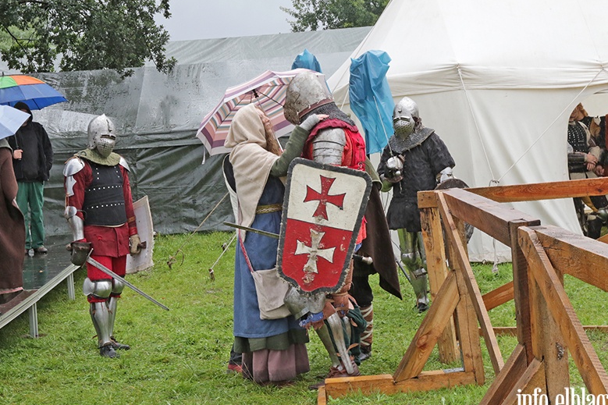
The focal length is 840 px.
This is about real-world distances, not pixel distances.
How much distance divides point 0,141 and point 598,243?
4.72 metres

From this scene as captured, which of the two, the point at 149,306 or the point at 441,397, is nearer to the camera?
the point at 441,397

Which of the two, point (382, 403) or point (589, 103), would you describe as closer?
point (382, 403)

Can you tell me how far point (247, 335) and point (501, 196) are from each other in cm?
157

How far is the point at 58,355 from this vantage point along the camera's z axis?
6.27m

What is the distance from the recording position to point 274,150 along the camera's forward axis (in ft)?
15.8

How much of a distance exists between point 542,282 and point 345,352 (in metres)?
2.52

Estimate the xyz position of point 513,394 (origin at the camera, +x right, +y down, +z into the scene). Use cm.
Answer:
(62, 57, 250)

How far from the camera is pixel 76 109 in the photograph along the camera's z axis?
13.1 m

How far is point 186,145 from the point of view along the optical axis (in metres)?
12.7

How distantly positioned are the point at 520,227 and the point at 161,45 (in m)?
12.3

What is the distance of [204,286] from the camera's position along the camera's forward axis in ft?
29.9

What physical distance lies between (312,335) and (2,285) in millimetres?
2241

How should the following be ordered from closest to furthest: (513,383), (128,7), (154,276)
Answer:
1. (513,383)
2. (154,276)
3. (128,7)

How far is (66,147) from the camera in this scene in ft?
41.7

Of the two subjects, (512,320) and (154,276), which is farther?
(154,276)

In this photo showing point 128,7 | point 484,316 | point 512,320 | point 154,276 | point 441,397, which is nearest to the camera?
point 484,316

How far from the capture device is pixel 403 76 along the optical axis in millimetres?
9219

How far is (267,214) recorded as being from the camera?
4708 millimetres

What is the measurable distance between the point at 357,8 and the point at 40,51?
17424mm

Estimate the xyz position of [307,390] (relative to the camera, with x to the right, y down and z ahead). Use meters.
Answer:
(0.02, 1.05, 4.70)

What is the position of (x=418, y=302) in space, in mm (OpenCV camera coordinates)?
(948, 826, 6940)

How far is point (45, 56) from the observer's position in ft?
49.8
